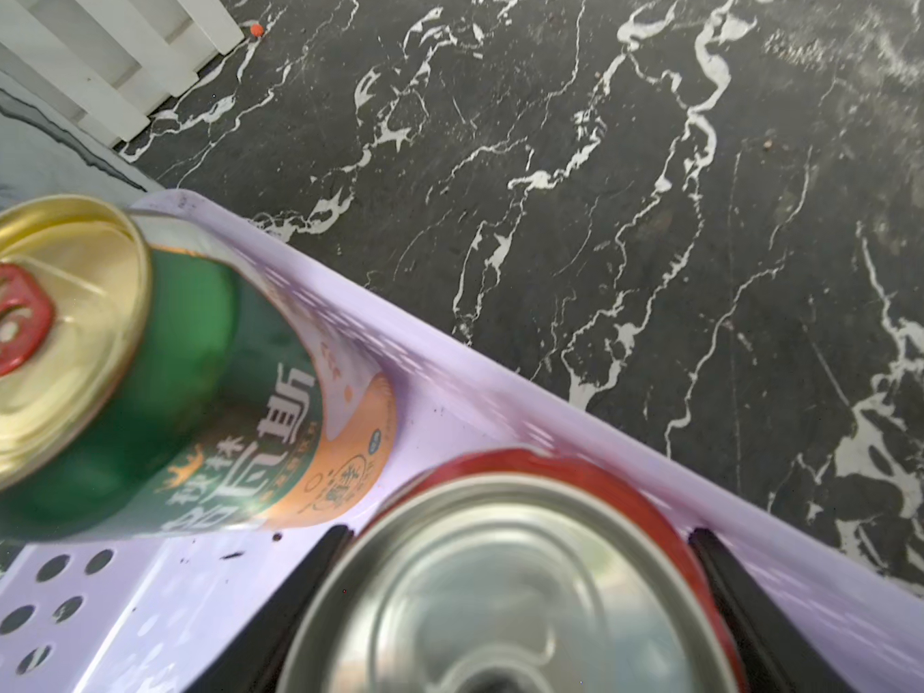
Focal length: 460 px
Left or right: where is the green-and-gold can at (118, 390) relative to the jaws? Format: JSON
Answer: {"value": "left"}
